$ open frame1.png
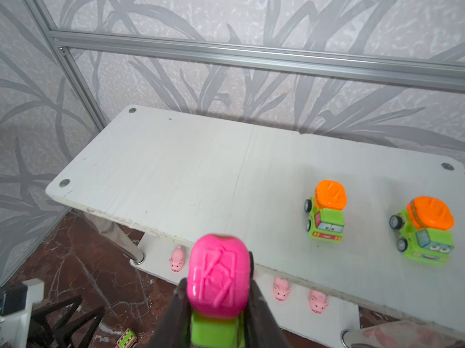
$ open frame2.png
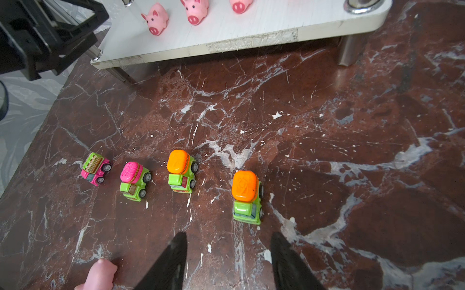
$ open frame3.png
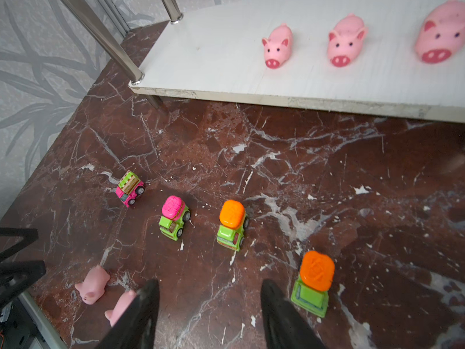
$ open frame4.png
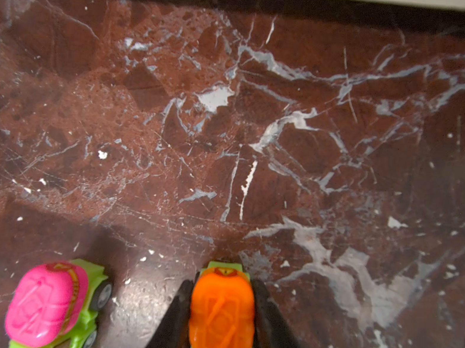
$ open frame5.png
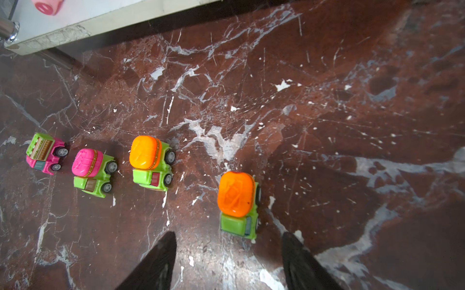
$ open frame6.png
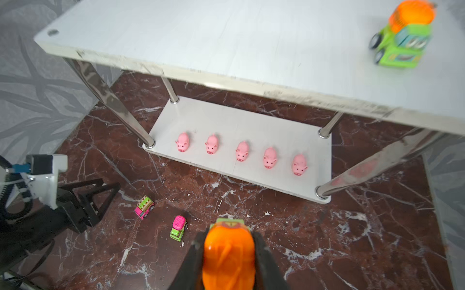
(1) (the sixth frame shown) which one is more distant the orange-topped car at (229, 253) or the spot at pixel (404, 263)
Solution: the spot at pixel (404, 263)
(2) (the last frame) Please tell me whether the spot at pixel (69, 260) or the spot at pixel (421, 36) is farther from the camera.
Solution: the spot at pixel (69, 260)
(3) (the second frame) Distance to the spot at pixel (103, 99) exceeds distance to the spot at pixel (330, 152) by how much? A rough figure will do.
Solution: ~24 centimeters
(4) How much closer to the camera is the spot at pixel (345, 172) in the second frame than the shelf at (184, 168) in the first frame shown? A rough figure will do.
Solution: 9 centimeters
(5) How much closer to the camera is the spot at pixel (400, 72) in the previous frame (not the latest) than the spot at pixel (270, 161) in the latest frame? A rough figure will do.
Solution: 27 centimeters
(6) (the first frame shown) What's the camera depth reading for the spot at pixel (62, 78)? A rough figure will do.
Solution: ~57 centimeters
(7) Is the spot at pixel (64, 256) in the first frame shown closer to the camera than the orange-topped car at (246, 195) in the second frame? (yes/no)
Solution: no
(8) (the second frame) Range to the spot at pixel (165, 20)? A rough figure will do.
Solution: ~28 centimeters
